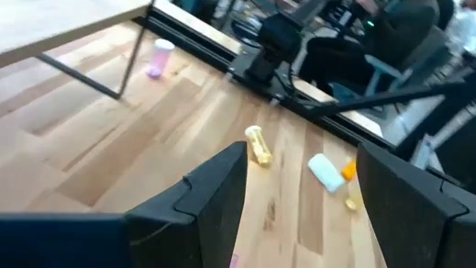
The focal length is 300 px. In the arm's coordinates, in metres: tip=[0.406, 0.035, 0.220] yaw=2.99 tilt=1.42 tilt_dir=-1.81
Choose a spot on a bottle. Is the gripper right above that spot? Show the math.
Bottle: pixel (163, 46)
Where the gripper would land: below the image
Offset right in the image ≈ -0.134 m
Offset up in the image ≈ 0.365 m
Image right, in the arm's axes = (cos(yaw), sin(yaw)) = (cos(2.99), sin(2.99)) = (-0.989, 0.151)
Image up, in the arm's axes = (-sin(yaw), cos(yaw)) = (-0.151, -0.989)
Move = offset right * image right + offset up * image up = -0.134 * (-0.989, 0.151) + 0.365 * (-0.151, -0.989) = (0.077, -0.381) m
New position = tip + move = (0.406, 0.035) + (0.077, -0.381) = (0.483, -0.346) m
Length of the move = sqrt(0.077^2 + (-0.381)^2) = 0.389 m
Lined up (within 0.02 m)? 0.389 >= 0.02, so no
